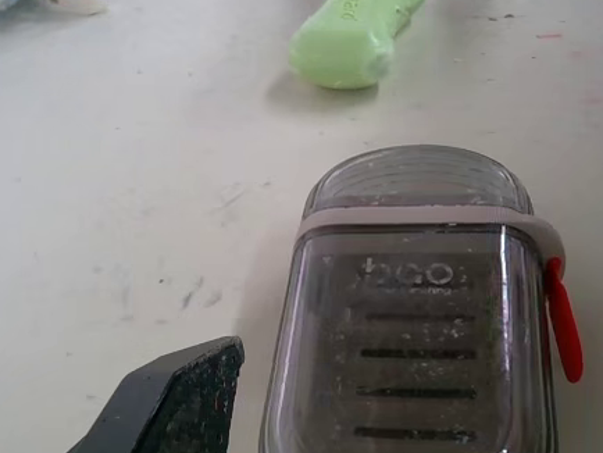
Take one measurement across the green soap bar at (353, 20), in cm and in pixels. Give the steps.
Actual span ≈ 3.4 cm
Endpoints: (323, 4), (392, 40)
Span in the image = √((392 - 323)² + (40 - 4)²) = 78 px
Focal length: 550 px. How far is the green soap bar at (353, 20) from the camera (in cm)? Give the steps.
Depth = focal length × actual span / span in the image = 550 × 3.4 / 78 = 24.0 cm
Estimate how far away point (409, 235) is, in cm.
13.5
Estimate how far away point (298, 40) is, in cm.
23.2
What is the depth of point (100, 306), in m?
0.186
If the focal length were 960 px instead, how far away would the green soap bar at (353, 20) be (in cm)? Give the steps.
Depth = focal length × actual span / span in the image = 960 × 3.4 / 78 = 41.8 cm
